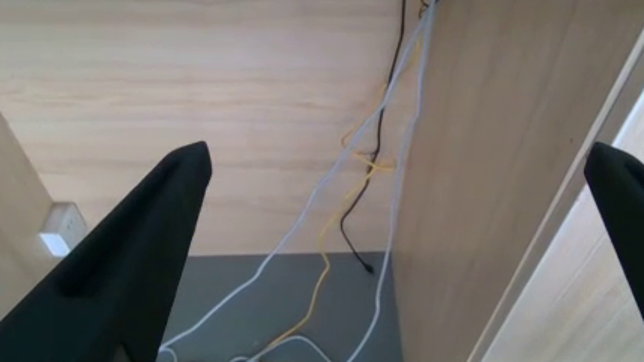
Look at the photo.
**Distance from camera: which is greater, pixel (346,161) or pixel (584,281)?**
Pixel (346,161)

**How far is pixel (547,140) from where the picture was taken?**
39.2 cm

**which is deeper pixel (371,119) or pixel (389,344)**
Pixel (389,344)

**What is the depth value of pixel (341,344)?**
109.0 cm

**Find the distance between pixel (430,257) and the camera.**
80.5 cm

